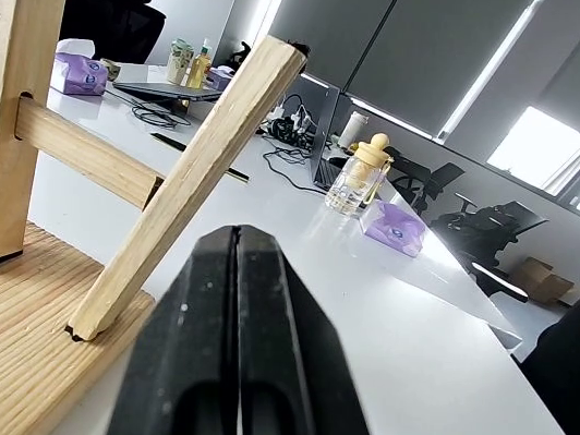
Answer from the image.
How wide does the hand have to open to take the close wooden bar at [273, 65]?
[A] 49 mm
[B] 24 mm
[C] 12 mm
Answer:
B
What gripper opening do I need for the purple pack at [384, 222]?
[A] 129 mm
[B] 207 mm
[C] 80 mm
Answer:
C
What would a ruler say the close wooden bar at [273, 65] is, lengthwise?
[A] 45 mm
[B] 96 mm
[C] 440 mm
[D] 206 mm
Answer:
D
